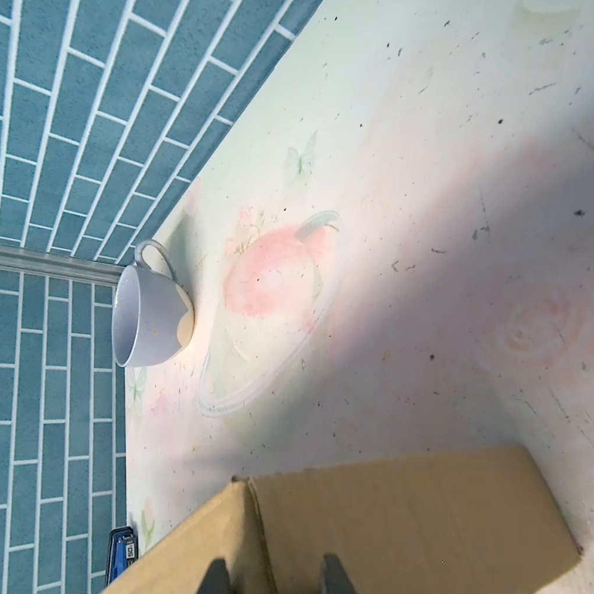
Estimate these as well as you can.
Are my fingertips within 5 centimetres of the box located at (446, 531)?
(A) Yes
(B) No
B
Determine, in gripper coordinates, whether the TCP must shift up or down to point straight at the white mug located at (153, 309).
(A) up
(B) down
B
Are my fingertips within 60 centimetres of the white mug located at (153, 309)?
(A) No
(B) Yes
B
